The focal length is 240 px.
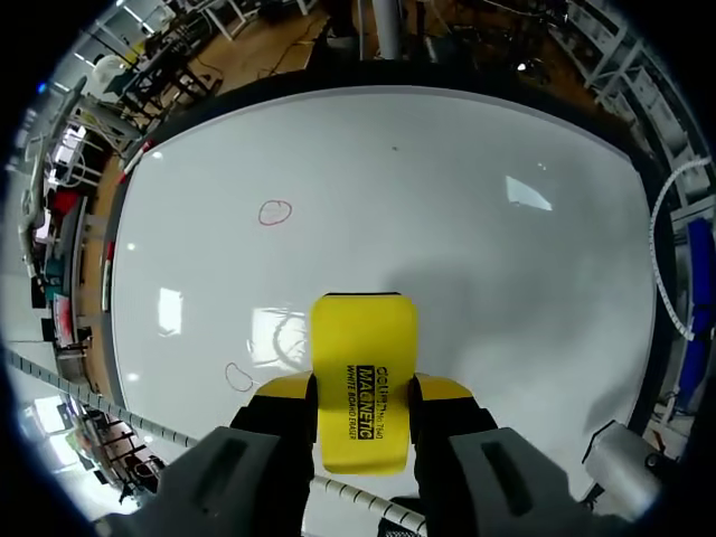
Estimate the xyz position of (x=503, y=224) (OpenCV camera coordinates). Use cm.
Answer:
(11.7, -4.1, 16.9)

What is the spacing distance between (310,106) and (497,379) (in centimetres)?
32.1

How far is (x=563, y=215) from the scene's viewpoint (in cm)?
16.0

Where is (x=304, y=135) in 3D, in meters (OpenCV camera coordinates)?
(-0.059, -0.137, 0.201)

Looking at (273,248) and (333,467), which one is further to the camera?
(273,248)

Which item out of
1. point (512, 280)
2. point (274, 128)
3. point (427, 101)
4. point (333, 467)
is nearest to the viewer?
point (333, 467)

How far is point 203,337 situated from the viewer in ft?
0.661

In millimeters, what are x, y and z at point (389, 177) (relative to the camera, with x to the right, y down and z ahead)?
(22, -81, 186)

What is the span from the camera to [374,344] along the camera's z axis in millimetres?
92

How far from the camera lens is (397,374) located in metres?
0.090

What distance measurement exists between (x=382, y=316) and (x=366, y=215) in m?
0.113

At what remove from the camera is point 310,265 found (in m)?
0.189

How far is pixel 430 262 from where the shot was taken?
17.6 cm

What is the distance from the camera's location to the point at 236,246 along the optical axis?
0.663 feet

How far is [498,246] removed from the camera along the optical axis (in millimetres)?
169

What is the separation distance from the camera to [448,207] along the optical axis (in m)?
0.177

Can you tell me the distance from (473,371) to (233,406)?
235 millimetres

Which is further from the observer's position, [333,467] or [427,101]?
[427,101]

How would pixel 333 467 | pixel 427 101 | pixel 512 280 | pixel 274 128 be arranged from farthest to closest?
pixel 274 128 → pixel 427 101 → pixel 512 280 → pixel 333 467

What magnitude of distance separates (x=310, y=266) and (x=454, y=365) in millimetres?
141

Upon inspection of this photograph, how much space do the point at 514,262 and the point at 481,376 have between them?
0.319ft

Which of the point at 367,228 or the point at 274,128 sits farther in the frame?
the point at 274,128

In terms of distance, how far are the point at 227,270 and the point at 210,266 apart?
1.00 inches
